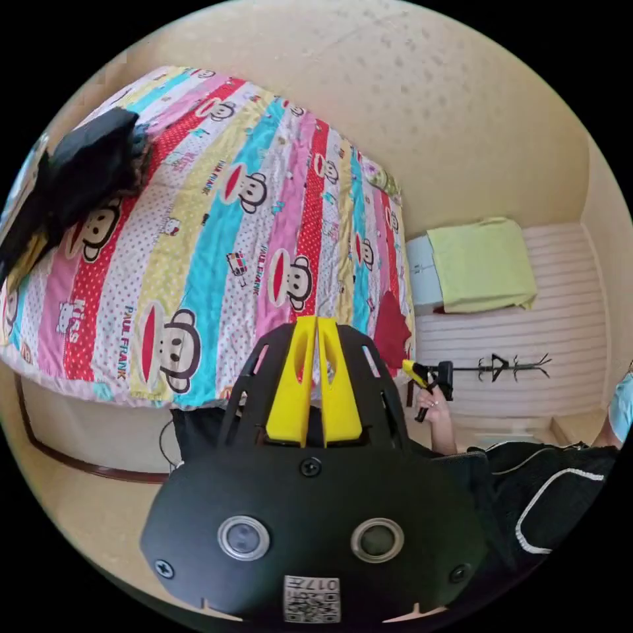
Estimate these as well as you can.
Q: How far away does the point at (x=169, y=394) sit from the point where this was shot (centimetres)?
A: ~37.6 cm
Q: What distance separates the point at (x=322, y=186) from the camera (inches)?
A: ~33.4 in
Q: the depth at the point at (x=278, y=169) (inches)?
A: ~26.2 in
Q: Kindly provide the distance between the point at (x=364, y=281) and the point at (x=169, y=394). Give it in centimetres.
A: ~98.8 cm
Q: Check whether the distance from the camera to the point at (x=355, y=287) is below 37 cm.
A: no
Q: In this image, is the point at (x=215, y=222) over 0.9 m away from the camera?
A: no
